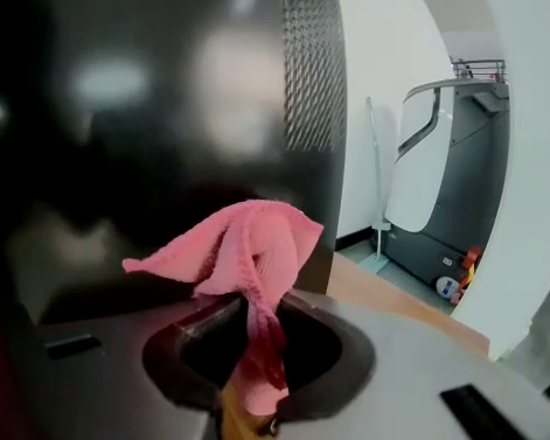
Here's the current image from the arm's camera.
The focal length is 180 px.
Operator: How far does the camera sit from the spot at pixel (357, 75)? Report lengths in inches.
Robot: 32.2
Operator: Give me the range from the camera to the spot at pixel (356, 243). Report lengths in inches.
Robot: 50.5
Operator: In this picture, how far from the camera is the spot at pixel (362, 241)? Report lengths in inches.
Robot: 51.4
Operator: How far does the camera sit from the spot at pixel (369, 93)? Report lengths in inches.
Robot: 35.5
